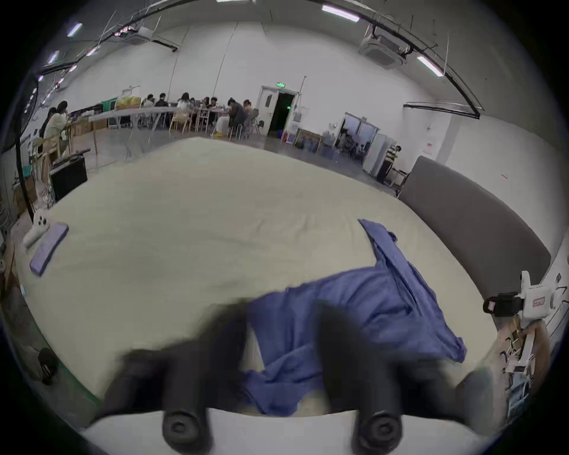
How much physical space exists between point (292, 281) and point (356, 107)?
25.735ft

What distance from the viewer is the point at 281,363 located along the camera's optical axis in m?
0.183

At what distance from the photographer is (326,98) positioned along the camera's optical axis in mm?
5335

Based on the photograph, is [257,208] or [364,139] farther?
[364,139]

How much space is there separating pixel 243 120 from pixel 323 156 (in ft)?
10.939

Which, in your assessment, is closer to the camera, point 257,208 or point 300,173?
point 257,208

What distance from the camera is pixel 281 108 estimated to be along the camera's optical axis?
19.432 feet

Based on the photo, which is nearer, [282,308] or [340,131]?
[282,308]

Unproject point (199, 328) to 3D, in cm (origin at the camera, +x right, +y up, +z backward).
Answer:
(-12.0, -14.3, -19.2)

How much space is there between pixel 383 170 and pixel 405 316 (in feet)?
22.084

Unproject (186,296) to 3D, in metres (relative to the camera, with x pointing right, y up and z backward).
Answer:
(-0.155, -0.109, -0.224)

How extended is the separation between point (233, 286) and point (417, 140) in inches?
376.83

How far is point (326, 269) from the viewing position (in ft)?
1.194

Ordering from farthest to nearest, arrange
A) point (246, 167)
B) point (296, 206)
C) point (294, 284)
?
point (246, 167)
point (296, 206)
point (294, 284)

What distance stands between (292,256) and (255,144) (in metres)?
4.902

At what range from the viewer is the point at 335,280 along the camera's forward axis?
34.3cm

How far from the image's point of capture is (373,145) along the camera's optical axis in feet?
19.774

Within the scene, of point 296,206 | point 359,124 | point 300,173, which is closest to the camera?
point 296,206

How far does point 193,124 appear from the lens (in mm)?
4320

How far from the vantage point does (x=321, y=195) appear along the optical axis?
0.743 meters

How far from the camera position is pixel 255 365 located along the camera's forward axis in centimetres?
17.6

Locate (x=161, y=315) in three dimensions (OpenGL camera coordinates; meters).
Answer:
(-0.182, -0.130, -0.183)

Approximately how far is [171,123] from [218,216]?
5525mm
